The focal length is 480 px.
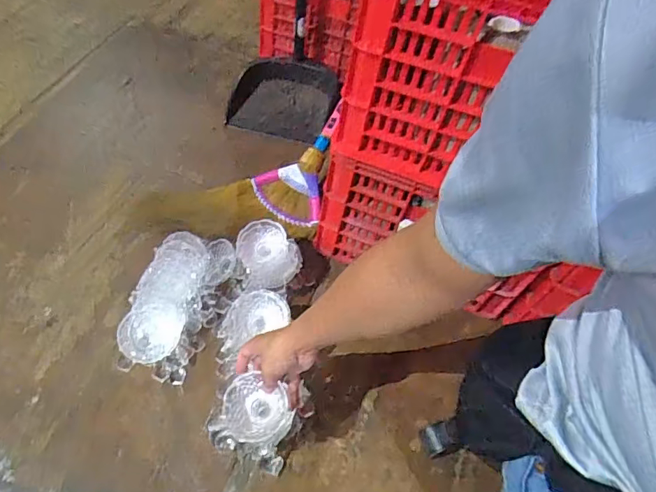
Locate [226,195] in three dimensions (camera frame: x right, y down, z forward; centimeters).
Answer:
(-23.6, -11.6, 108.6)

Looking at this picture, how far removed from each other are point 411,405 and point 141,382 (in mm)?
486

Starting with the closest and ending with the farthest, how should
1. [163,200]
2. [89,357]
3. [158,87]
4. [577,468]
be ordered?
1. [577,468]
2. [89,357]
3. [163,200]
4. [158,87]

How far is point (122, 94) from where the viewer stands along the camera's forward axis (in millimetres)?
1227

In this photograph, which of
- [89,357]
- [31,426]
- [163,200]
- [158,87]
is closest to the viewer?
[31,426]

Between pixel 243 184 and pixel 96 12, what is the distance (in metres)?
0.992

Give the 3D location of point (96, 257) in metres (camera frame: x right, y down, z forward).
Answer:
(-0.480, 0.024, 0.945)

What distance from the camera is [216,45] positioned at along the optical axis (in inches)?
54.92

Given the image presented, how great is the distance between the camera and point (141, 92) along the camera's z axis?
124.7 centimetres

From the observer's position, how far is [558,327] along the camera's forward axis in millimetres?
430

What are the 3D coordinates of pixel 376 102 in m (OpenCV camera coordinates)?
(0.068, -0.209, 0.720)

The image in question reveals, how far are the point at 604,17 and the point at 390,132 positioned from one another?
1.870 ft

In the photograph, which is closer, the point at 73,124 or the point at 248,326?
the point at 248,326

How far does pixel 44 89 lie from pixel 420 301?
1.170 metres

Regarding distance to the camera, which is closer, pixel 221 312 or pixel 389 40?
pixel 389 40

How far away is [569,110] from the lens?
213mm

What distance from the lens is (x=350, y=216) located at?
93.5 cm

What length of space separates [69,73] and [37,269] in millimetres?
569

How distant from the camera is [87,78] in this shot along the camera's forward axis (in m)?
1.151

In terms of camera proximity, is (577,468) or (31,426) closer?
(577,468)

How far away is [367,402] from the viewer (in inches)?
34.91

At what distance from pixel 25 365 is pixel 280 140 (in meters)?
0.765

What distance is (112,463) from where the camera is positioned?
75.2 cm
